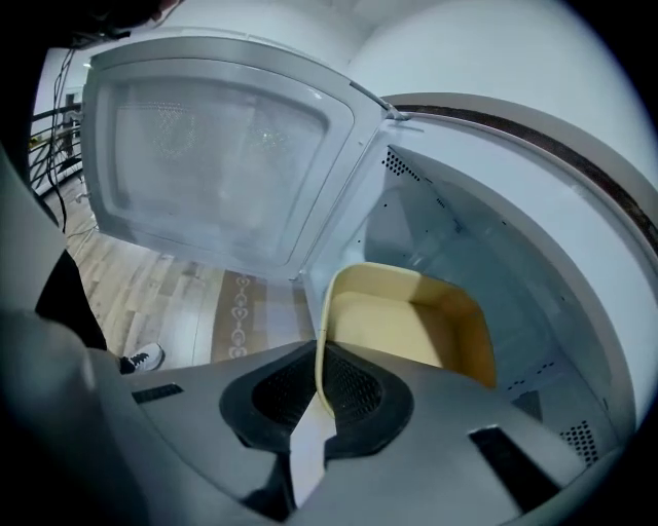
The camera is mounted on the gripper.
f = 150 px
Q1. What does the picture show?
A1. A gripper holds a pale yellow container inside an open white appliance that looks like a microwave.

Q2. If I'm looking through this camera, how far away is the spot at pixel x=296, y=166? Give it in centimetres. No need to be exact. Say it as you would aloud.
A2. Fourteen centimetres.

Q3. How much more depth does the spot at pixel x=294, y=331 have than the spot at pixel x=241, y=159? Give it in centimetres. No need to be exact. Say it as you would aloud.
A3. Eight centimetres.

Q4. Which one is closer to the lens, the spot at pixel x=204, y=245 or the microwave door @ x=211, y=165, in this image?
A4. The microwave door @ x=211, y=165.

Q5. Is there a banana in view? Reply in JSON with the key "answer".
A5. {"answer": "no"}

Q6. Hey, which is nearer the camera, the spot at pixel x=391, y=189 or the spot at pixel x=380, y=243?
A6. The spot at pixel x=391, y=189.

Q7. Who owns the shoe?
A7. The photo doesn't show who owns the shoe.

